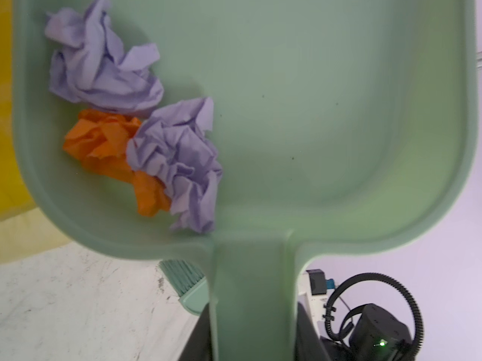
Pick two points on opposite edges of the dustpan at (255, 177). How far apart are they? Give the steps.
Real size ~ 13.2 cm
Edge pixels: (23, 177), (468, 177)
Size in the image = 468 - 23 = 445 px
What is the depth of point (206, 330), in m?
0.078
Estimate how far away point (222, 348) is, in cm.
7.2
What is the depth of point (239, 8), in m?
0.101
